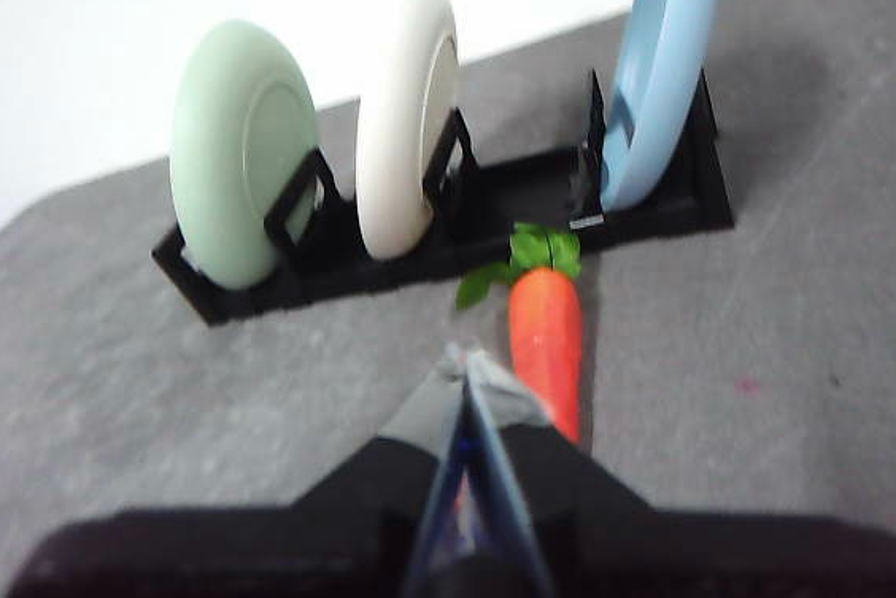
Question: Range to the carrot at pixel x=545, y=331 (centimetres)?
Answer: 37.2 centimetres

Question: Please say if the carrot at pixel x=545, y=331 is on the left or right of the tool.
Answer: right

